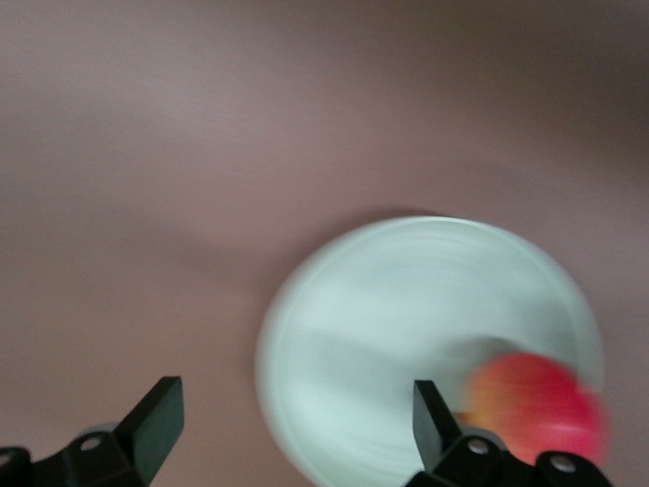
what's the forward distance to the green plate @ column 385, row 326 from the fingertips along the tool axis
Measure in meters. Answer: I'd say 0.124 meters.
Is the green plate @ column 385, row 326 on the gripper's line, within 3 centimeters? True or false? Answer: False
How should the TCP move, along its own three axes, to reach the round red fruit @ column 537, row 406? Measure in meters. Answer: The gripper should go 0.137 meters right, 0.044 meters down and 0.062 meters forward.
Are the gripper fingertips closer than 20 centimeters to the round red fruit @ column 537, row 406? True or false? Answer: True
